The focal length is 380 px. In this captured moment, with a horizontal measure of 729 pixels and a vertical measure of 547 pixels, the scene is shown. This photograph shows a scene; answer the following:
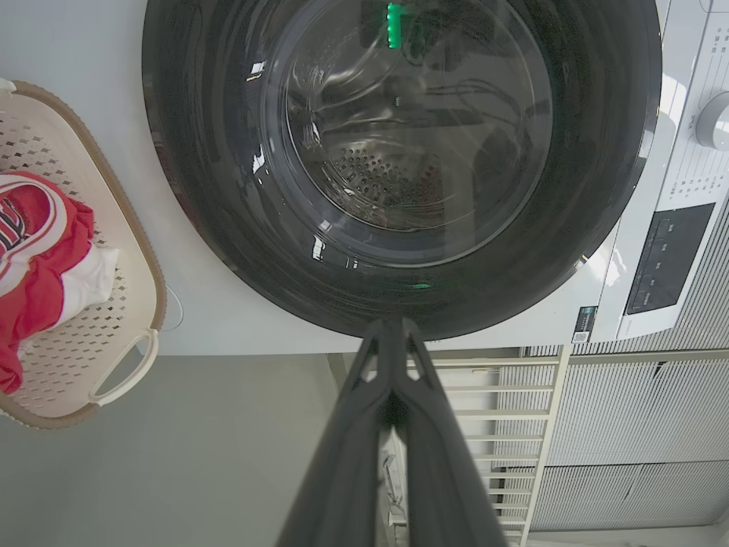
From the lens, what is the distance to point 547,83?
1.200 feet

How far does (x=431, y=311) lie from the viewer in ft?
1.603

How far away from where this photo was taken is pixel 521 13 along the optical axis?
1.106 ft

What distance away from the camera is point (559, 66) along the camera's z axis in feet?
1.138

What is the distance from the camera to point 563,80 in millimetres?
351

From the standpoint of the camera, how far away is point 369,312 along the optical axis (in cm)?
49.7
